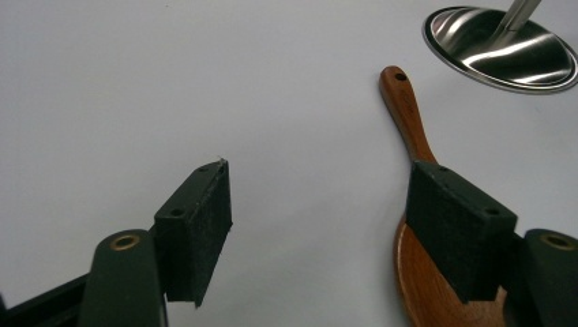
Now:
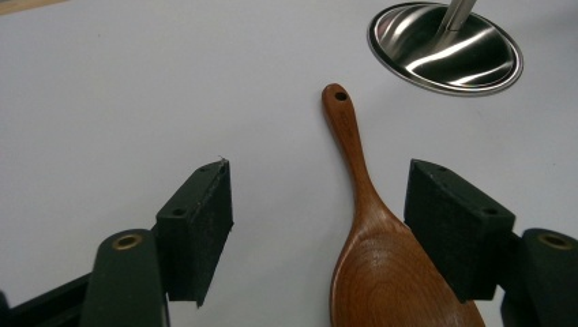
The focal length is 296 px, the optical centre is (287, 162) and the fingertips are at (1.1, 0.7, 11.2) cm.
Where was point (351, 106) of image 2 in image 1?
[410, 87]
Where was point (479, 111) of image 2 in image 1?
[537, 108]
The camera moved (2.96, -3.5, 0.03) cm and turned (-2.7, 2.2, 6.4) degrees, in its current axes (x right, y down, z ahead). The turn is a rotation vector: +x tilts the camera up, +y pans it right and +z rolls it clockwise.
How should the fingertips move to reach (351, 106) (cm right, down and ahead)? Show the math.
Match in image 1: (410, 87)
Lens distortion: small
Corrected for the turn = (410, 87) rotated by (2.7, -2.2, -6.4) degrees = (389, 61)
Shift in y = 61 - 106 = -45 px
Pixels from centre = 61 - 162 = -101 px
Depth = (focal length * move down - pixels from centre * move ahead) / shift = (296 * (-3.5) - (-101) * 0.03) / (-45) = (-1036 - (-3.03)) / (-45) = -1032.97 / (-45) = 23.0 cm
Right of the camera = (x - centre x) * depth / focal length = (351 - 287) * 23.0 / 296 = 5.0 cm
Down from the camera = (y - centre y) * depth / focal length = (106 - 162) * 23.0 / 296 = -4.4 cm
Offset = (right, down, depth) - fingertips = (5.0, -4.4, 23.0) - (1.1, 0.7, 11.2) = (3.9, -5.1, 11.8) cm
If I closed now, would that point be between the fingertips? no
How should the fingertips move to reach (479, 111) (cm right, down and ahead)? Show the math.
Match in image 1: (537, 108)
Lens distortion: small
Corrected for the turn = (537, 108) rotated by (2.7, -2.2, -6.4) degrees = (513, 69)
Shift in y = 69 - 111 = -42 px
Pixels from centre = 69 - 162 = -93 px
Depth = (focal length * move down - pixels from centre * move ahead) / shift = (296 * (-3.5) - (-93) * 0.03) / (-42) = (-1036 - (-2.79)) / (-42) = -1033.21 / (-42) = 24.6 cm
Right of the camera: about 16.1 cm
Down from the camera: about -4.4 cm
Offset = (right, down, depth) - fingertips = (16.1, -4.4, 24.6) - (1.1, 0.7, 11.2) = (15.0, -5.1, 13.4) cm
If I closed now, would that point be between the fingertips? no
